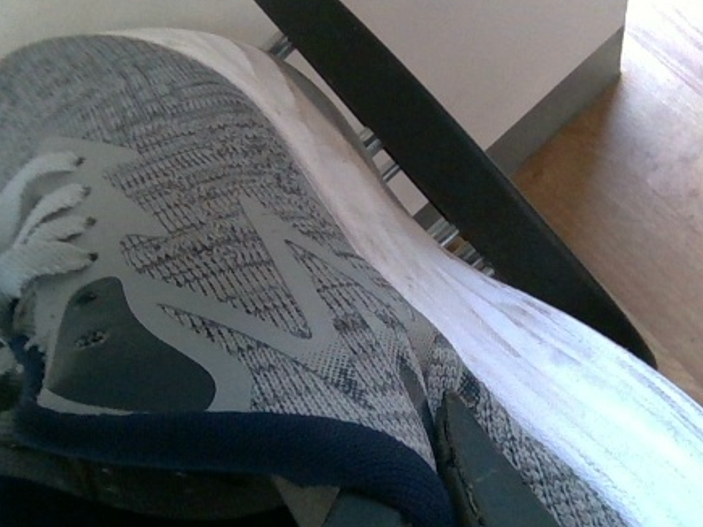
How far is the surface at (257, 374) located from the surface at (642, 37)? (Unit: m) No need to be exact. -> 0.78
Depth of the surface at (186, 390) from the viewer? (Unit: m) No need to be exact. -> 0.09
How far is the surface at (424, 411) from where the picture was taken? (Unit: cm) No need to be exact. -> 9
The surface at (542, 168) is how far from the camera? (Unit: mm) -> 736
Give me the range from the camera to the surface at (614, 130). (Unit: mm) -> 714
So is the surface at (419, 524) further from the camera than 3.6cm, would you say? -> Yes
